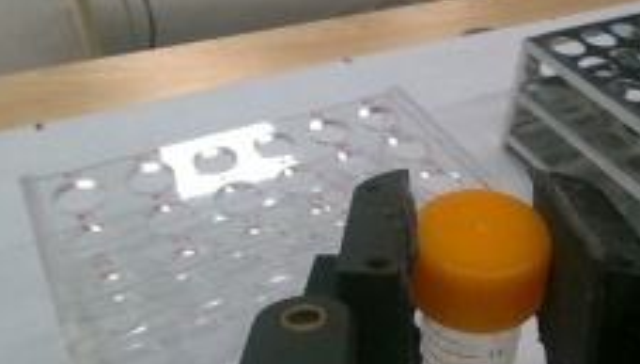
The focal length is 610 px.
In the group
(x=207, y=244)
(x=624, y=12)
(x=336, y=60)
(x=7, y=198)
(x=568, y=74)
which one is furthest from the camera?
(x=624, y=12)

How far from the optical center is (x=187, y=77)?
462 mm

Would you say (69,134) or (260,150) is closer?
(260,150)

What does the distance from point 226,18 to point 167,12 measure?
0.187 meters

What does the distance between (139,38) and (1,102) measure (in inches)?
59.22

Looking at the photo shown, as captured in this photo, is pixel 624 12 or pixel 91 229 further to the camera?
pixel 624 12

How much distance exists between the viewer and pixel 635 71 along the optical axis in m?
0.294

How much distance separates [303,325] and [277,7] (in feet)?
6.864

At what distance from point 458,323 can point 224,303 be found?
12.3cm

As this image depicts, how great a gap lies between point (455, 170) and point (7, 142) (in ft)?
0.847

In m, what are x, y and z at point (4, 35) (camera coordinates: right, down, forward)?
(-0.905, -0.422, 1.943)

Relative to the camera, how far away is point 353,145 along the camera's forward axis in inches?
9.83

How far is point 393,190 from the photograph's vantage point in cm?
10.4

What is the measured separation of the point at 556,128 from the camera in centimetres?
31.7

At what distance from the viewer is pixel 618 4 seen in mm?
584

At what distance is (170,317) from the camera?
191 mm

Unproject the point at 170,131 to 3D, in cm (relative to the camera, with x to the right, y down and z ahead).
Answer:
(-8.5, -2.9, 37.5)

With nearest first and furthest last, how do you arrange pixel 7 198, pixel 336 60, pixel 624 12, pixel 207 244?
1. pixel 207 244
2. pixel 7 198
3. pixel 336 60
4. pixel 624 12

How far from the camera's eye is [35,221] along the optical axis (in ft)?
0.691

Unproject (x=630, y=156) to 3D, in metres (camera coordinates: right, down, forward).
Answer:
(0.152, -0.013, 0.284)

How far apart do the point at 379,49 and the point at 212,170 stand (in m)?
0.294

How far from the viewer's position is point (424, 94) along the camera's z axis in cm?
41.2

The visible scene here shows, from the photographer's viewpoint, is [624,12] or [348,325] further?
[624,12]
